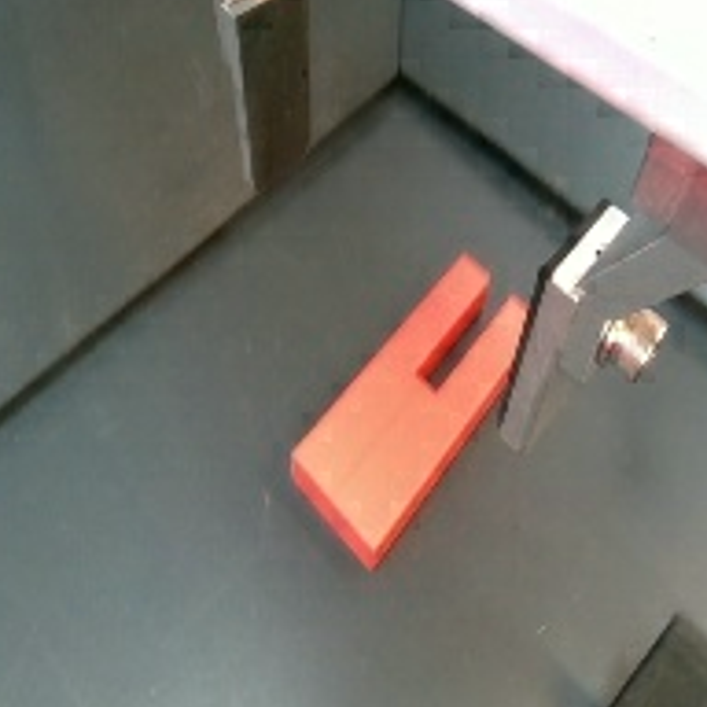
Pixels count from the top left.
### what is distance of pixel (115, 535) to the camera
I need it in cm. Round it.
About 20 centimetres.

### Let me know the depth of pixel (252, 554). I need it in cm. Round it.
About 20 centimetres.

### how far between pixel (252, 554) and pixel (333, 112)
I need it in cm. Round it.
About 17 centimetres.

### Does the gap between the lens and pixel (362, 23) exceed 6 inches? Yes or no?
Yes.

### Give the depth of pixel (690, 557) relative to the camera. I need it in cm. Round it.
About 20 centimetres.

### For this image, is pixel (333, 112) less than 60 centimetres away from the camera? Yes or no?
Yes.

